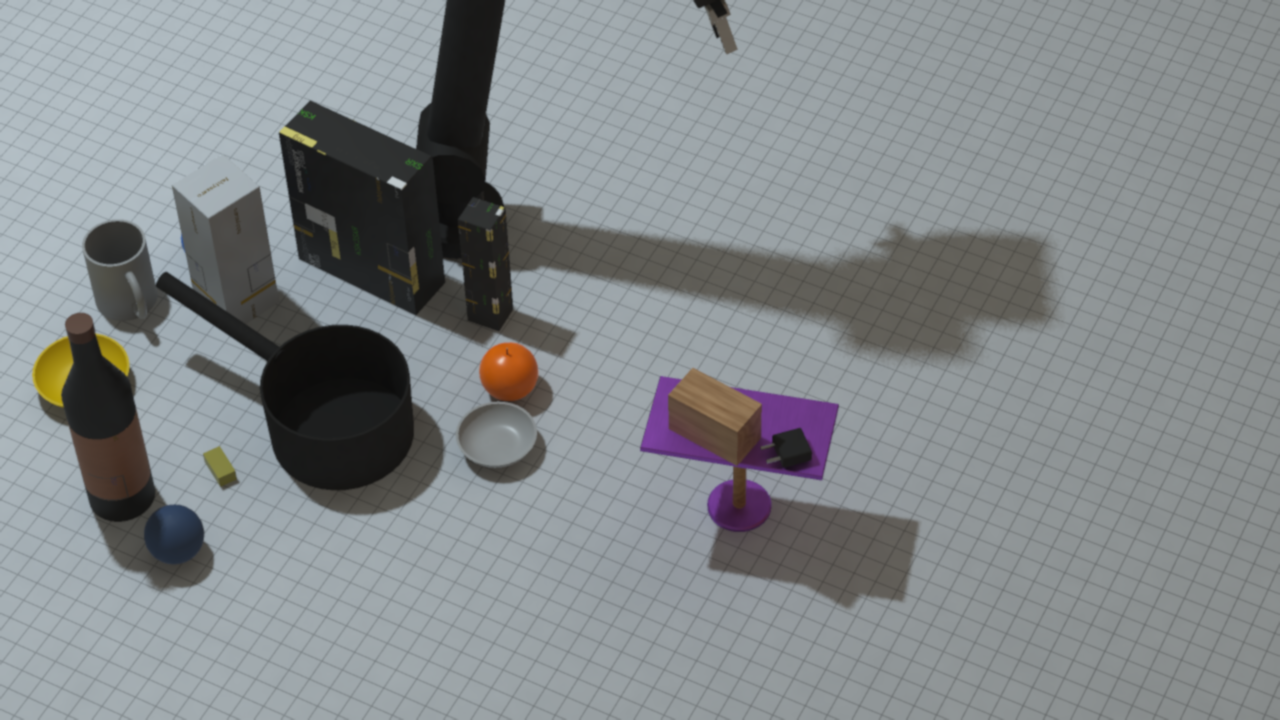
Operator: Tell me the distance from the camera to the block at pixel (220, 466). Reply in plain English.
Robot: Somewhere near 3.42 m.
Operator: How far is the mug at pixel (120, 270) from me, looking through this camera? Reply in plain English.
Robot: It's about 3.51 m away.
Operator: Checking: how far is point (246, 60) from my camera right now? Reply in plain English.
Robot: Maybe 3.86 m.
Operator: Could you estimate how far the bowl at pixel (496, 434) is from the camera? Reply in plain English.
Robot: The camera is 3.45 m from the bowl at pixel (496, 434).
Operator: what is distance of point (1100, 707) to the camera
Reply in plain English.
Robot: 3.20 m or so.
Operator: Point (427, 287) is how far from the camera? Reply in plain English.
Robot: 3.57 m.
